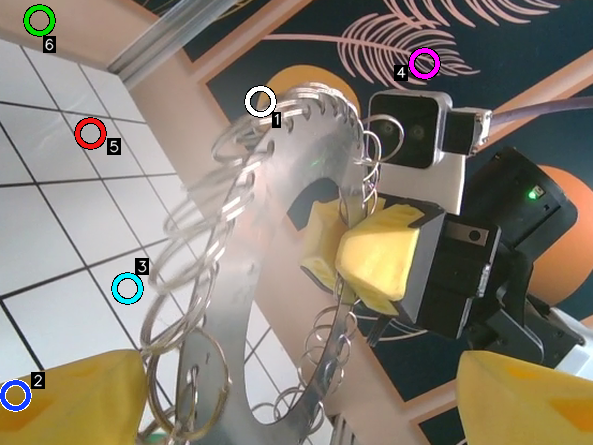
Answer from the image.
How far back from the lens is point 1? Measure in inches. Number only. 28.6
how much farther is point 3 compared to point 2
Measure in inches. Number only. 15.3
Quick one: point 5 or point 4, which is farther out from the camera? point 4
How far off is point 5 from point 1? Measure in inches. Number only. 11.2
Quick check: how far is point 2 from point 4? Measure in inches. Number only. 27.4
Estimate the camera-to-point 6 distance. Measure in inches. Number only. 21.8
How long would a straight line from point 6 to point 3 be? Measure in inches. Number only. 15.3
